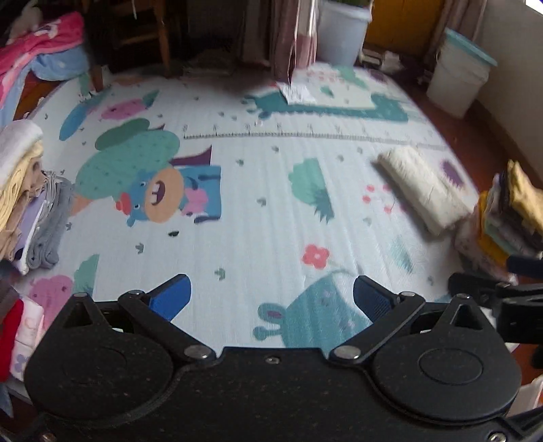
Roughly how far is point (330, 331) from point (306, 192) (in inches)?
12.73

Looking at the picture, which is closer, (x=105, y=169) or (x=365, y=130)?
(x=105, y=169)

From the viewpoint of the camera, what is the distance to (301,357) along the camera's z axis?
61 mm

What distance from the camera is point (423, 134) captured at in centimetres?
85.2

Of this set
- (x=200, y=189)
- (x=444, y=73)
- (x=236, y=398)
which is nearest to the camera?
(x=236, y=398)

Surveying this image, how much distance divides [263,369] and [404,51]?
194.0cm

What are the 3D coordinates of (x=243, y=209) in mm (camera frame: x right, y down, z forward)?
(-64, -24, 557)

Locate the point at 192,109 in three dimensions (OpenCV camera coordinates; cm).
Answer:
(-26.9, -37.1, 76.5)

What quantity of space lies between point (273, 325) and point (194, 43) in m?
1.364

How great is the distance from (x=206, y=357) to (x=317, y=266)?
1.490 feet

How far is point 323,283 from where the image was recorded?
477 mm

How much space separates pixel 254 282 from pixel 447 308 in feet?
1.356

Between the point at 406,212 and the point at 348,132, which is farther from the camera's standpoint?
the point at 348,132

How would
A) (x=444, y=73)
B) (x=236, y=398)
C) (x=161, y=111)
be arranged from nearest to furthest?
1. (x=236, y=398)
2. (x=161, y=111)
3. (x=444, y=73)

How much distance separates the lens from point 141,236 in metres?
0.492

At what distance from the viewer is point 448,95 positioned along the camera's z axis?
1000 millimetres

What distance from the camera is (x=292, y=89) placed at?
2.959 ft

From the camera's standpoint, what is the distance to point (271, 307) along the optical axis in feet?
1.447

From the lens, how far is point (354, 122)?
812 mm

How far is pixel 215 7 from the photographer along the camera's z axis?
936 mm

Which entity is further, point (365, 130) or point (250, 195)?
point (365, 130)

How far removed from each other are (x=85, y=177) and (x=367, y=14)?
138.4cm

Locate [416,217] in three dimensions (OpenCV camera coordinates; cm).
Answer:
(38.6, -0.8, 59.9)
